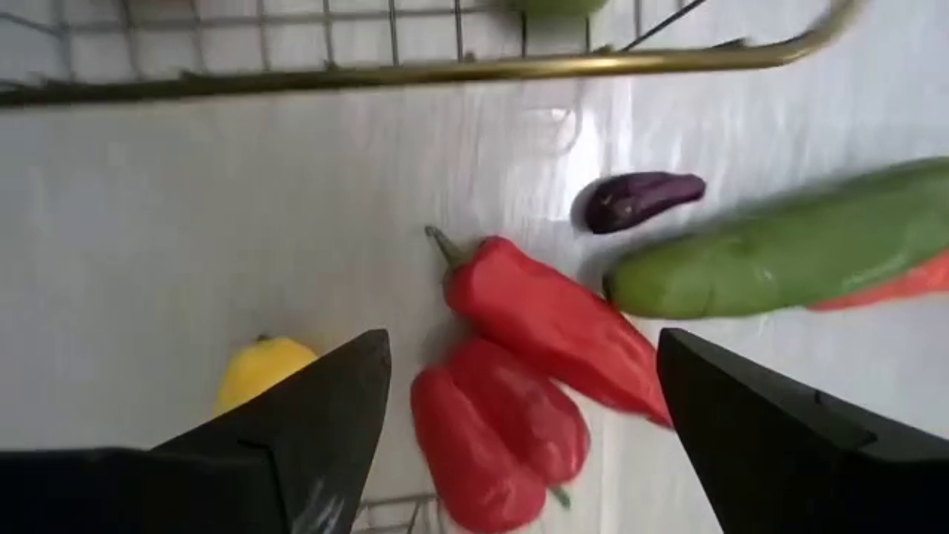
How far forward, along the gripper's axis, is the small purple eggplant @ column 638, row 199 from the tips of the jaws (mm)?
That'd be 109 mm.
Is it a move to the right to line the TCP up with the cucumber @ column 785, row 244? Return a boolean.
true
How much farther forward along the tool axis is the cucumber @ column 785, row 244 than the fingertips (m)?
Close to 0.094 m.
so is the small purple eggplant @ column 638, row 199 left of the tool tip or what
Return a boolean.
false
